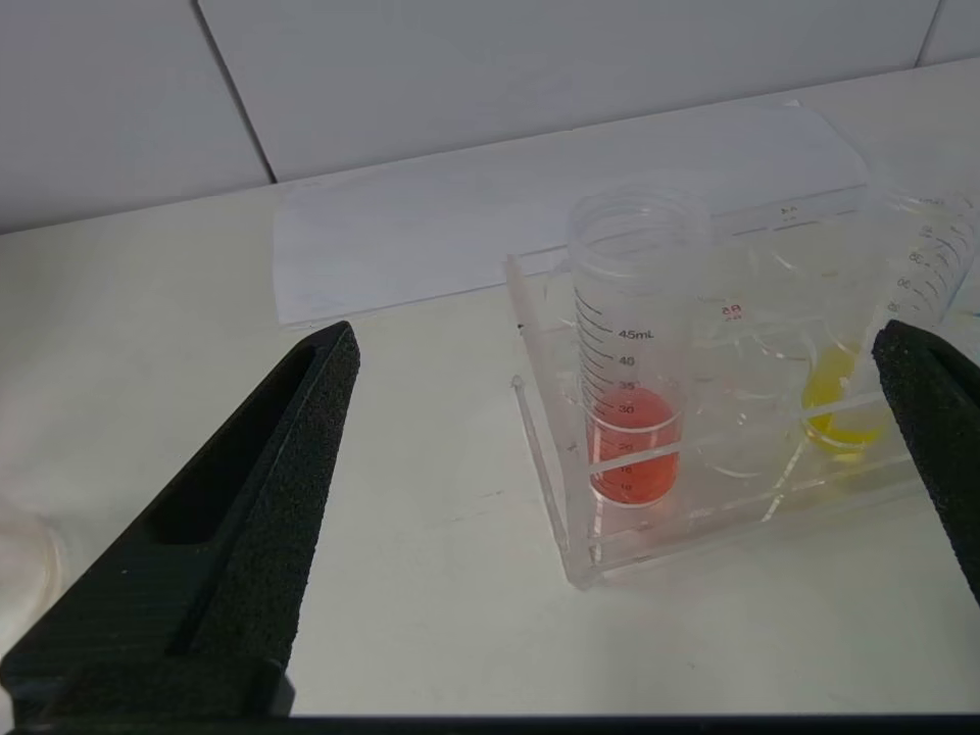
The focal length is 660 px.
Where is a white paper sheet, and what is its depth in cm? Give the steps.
Location: (397, 233)
Opposite edges: (274, 257), (845, 143)
Size in pixels = √((845 - 274)² + (257 - 143)²) = 582 px
Physical size ≈ 30.7 cm
Distance = focal length · physical size / size in pixels = 660 · 30.7 / 582 = 34.8 cm
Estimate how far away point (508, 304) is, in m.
0.295
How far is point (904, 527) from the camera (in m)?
0.227
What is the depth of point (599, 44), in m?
0.354
